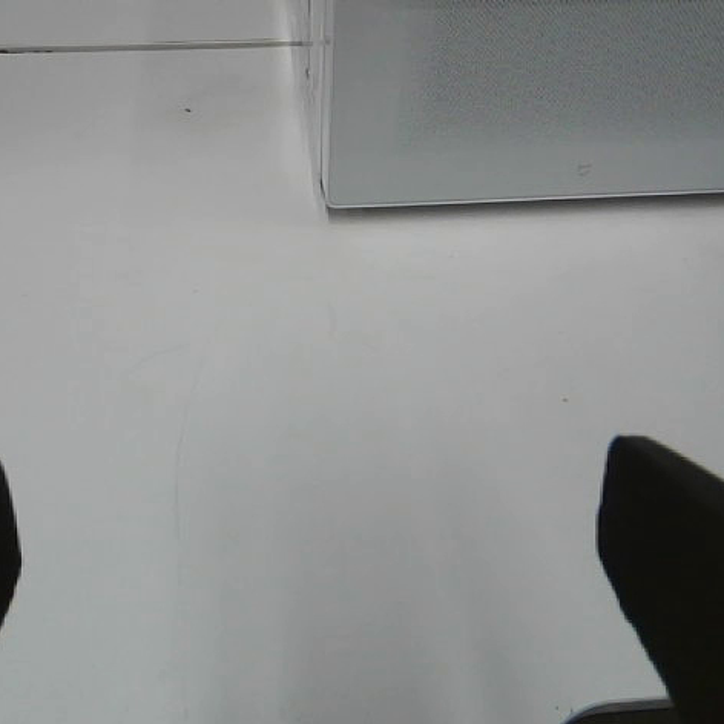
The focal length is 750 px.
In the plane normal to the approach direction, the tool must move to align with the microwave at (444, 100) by eighty-nine millimetres right and forty-one millimetres up.
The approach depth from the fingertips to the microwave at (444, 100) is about three hundred ninety-one millimetres.
